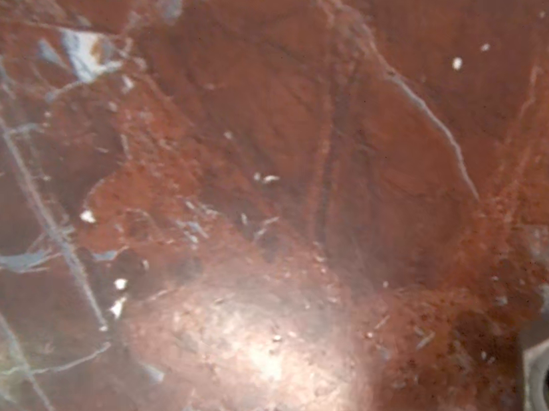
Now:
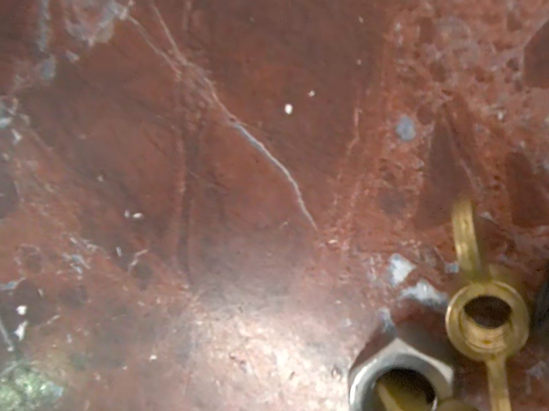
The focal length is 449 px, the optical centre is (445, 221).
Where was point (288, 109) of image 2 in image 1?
[457, 63]
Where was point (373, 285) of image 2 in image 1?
[535, 260]
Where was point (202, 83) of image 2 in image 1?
[359, 30]
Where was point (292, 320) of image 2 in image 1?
[440, 297]
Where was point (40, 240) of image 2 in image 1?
[149, 204]
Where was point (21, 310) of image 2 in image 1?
[120, 284]
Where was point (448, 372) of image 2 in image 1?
out of view
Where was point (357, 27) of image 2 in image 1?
out of view
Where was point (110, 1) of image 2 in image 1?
out of view
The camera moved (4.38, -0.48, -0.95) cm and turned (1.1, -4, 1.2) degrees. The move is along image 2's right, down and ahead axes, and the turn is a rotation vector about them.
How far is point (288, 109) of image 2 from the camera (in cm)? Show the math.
In image 1: (457, 63)
Lens distortion: small, but non-square pixels can throw off triangulation
Depth ~ 10.2 cm
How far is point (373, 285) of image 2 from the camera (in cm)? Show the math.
In image 1: (535, 260)
Lens distortion: small
Without the rotation = (535, 260) rotated by (-1.1, 4, -1.2) degrees = (569, 267)
Shift in x = 569 - 373 = 196 px
Pixels from centre = 569 - 445 = 124 px
Depth = (focal length * move right - pixels from centre * move ahead) / shift = (449 * 4.38 - 124 * (-0.95)) / 196 = (1966.62 - (-117.8)) / 196 = 2084.42 / 196 = 10.6 cm
